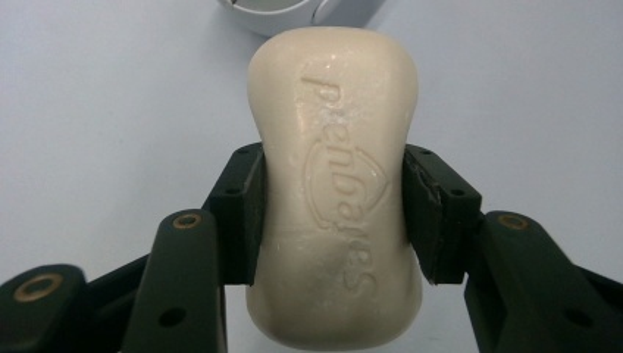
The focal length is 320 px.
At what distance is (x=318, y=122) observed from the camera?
0.090 metres

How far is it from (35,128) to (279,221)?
225 millimetres

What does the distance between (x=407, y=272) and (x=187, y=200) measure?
0.160m

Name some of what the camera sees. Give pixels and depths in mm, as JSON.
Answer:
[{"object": "dish", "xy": [272, 15], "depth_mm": 183}, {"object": "soap", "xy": [337, 183], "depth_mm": 90}]

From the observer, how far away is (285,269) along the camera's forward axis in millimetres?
89

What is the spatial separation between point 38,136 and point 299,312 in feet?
0.764

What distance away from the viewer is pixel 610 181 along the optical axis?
0.204 meters

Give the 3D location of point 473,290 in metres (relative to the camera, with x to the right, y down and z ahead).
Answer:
(0.039, 0.027, 0.075)

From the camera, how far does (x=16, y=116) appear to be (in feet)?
0.718

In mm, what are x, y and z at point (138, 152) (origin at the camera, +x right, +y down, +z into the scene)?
(-116, -17, 214)

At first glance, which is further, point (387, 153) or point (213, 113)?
point (213, 113)

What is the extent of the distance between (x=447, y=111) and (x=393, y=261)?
0.157 meters

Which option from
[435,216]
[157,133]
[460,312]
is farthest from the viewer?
[157,133]

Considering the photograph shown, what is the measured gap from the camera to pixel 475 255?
7.5 cm

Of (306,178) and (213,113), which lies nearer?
(306,178)

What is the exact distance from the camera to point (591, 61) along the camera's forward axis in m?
0.217

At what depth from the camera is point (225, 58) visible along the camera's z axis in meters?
0.224

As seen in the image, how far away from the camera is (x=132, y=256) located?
0.203m
